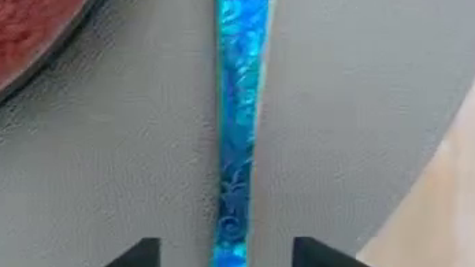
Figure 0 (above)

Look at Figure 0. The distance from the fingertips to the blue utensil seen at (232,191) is 0.030 meters.
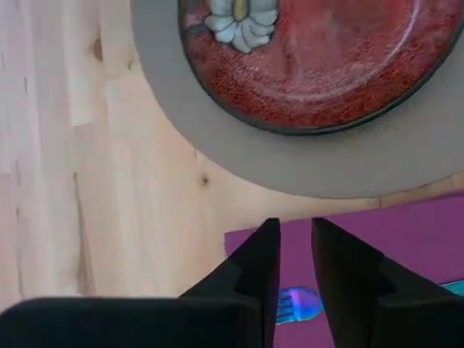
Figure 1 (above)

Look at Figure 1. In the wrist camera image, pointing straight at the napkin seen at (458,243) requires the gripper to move down.
